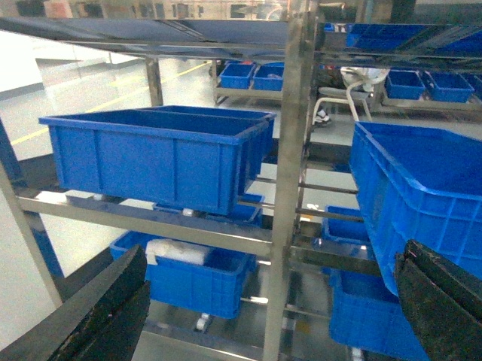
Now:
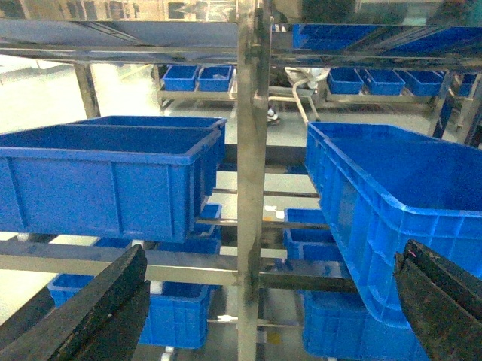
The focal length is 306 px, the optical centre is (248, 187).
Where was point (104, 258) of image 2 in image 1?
[160, 219]
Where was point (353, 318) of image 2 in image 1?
[380, 310]
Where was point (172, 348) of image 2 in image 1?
[207, 315]
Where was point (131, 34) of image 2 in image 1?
[198, 31]
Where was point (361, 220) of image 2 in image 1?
[389, 206]
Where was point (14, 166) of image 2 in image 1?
[97, 137]
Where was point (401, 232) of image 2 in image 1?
[420, 212]
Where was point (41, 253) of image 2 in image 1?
[112, 211]
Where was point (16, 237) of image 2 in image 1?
[92, 196]
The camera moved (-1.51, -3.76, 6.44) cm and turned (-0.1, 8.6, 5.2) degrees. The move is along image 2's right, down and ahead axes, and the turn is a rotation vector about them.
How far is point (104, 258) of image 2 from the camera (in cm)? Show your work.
Match in image 1: (160, 219)
Lens distortion: small
Corrected for the turn = (160, 219) rotated by (0.1, -8.6, -5.2) degrees = (111, 231)
Parallax in y = 231 - 258 = -27 px
Pixels from centre = 231 - 187 = 44 px
Depth = (focal length × move down - pixels from centre × move ahead) / parallax = (306 × (-3.76) - 44 × 6.44) / (-27) = (-1150.56 - 283.36) / (-27) = -1433.92 / (-27) = 53.1 cm
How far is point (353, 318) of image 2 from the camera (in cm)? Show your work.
Match in image 1: (380, 310)
Lens distortion: small
Corrected for the turn = (380, 310) rotated by (0.1, -8.6, -5.2) degrees = (338, 293)
Parallax in y = 293 - 318 = -25 px
Pixels from centre = 293 - 187 = 106 px
Depth = (focal length × move down - pixels from centre × move ahead) / parallax = (306 × (-3.76) - 106 × 6.44) / (-25) = (-1150.56 - 682.64) / (-25) = -1833.2 / (-25) = 73.3 cm
